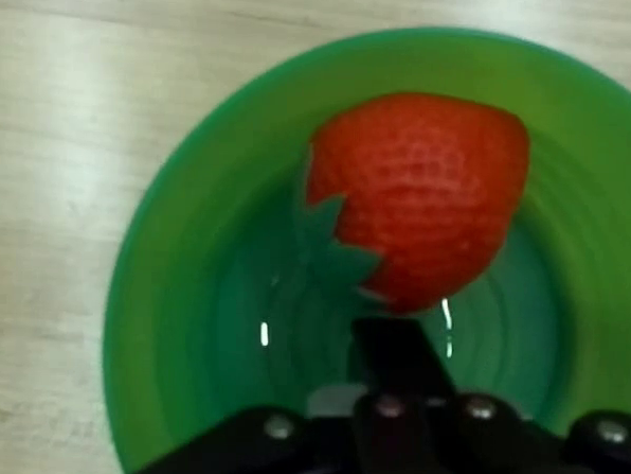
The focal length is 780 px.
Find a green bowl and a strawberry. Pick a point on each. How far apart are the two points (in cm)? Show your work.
Green bowl: pixel (608, 316), depth ~ 17.5 cm
Strawberry: pixel (419, 155), depth ~ 14.6 cm
Difference in the image plane ~ 5.8 cm
Depth difference = 17.5 - 14.6 = 2.9 cm
Straight-line distance = sqrt(difference in the image plane**2 + depth difference**2) = sqrt(5.8**2 + 2.9**2) = 6.5 cm
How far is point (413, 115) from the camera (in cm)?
14.9
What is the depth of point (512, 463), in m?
0.106
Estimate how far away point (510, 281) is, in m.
0.186
